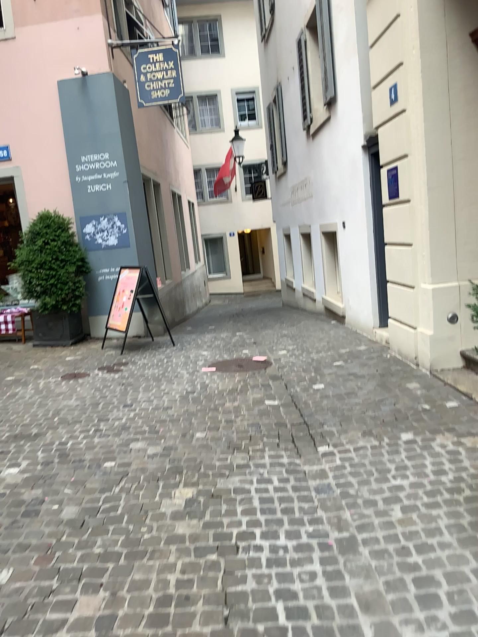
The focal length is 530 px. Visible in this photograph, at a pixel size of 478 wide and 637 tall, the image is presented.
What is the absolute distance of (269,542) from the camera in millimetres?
2500

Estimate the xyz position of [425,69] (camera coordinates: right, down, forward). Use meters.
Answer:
(1.48, -1.91, 4.19)

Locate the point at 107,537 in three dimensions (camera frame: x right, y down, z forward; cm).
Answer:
(-64, 111, 260)

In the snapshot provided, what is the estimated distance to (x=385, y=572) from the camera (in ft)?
7.34

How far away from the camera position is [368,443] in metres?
3.45

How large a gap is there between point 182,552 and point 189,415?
1807mm

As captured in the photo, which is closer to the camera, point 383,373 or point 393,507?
point 393,507

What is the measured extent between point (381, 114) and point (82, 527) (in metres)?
4.13

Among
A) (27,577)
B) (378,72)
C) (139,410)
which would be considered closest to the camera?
(27,577)

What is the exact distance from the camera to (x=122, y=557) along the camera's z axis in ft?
7.99

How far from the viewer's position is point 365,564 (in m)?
2.30

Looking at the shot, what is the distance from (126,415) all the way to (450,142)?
134 inches

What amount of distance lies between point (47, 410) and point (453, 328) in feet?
11.4

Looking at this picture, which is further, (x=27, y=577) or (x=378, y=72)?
(x=378, y=72)

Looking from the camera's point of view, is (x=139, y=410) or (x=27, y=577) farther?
(x=139, y=410)

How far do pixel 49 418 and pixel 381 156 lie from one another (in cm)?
371

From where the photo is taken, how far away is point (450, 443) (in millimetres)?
3299

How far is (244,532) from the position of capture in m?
2.58

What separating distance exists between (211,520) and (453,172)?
329 cm

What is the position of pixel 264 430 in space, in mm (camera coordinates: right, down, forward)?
(188, 860, 3834)

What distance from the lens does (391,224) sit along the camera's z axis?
16.3 feet

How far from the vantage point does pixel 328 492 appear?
9.56 feet

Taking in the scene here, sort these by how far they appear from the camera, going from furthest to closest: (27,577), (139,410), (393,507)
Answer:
1. (139,410)
2. (393,507)
3. (27,577)
